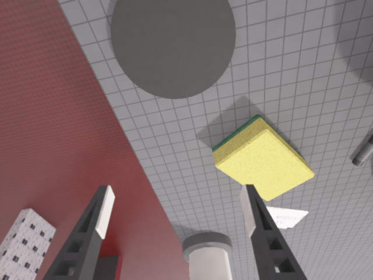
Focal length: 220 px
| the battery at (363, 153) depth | 25cm. |
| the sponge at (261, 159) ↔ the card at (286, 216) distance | 18cm. |
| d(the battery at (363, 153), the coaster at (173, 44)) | 25cm. |
